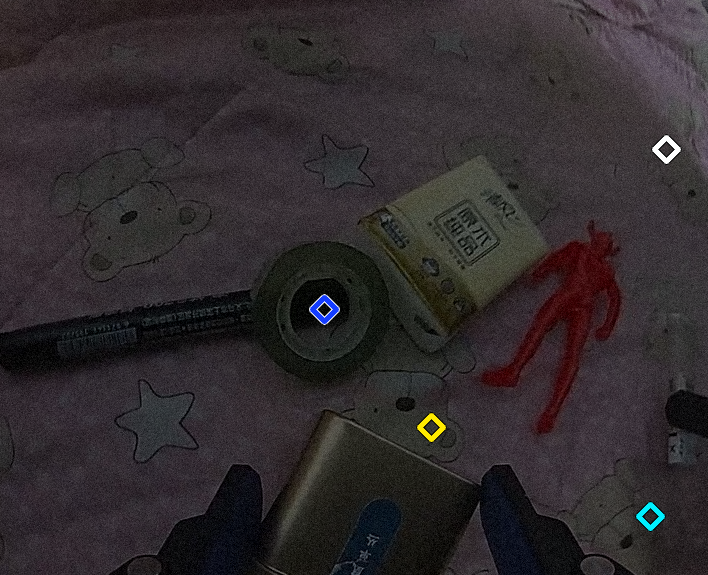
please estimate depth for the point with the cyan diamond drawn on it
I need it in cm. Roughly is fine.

18

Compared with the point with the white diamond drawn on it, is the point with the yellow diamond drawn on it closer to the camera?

Yes.

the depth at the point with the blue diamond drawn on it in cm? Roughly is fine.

17

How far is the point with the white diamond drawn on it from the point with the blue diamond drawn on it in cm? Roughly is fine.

30

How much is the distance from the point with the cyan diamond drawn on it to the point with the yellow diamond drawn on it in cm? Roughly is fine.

13

